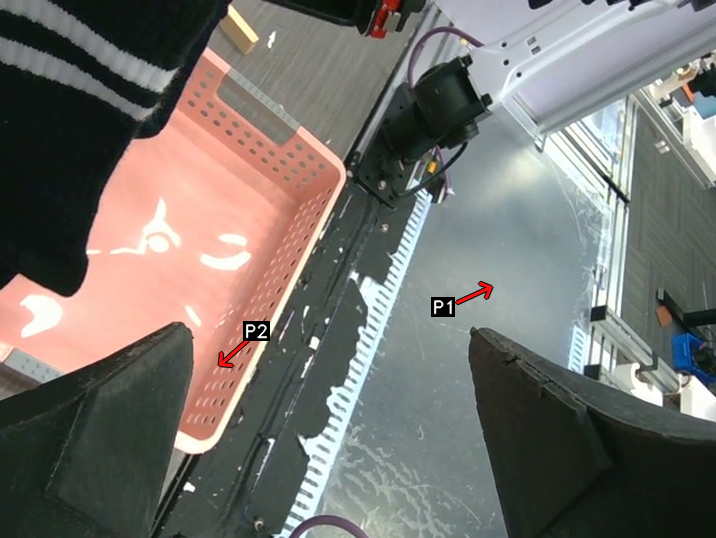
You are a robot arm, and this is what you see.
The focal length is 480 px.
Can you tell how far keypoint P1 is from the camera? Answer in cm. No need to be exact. 70 cm.
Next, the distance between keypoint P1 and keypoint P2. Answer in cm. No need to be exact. 42 cm.
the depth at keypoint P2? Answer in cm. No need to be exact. 41 cm.
